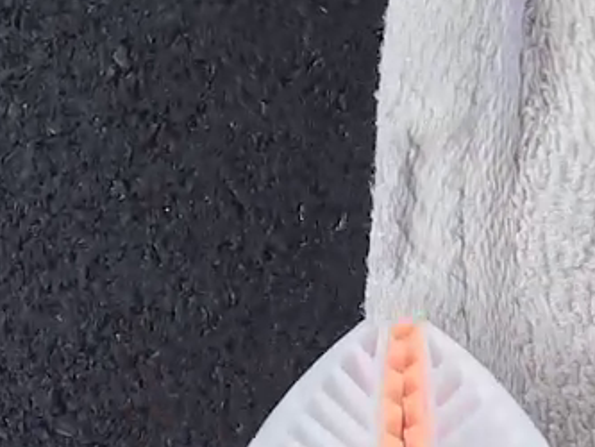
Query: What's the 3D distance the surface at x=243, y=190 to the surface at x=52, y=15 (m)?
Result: About 0.037 metres
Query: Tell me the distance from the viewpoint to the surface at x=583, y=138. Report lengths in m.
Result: About 0.121 metres
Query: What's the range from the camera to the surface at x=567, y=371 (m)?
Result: About 0.115 metres
